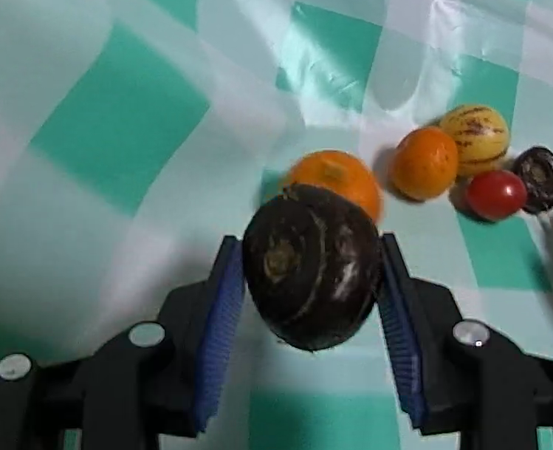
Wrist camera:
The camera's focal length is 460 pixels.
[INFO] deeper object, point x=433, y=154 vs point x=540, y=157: point x=540, y=157
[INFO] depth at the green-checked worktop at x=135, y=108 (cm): 14.8
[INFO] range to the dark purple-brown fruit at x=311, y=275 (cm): 10.5
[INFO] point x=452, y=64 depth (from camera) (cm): 26.5
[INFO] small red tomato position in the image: x=496, y=195
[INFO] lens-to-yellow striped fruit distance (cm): 23.5
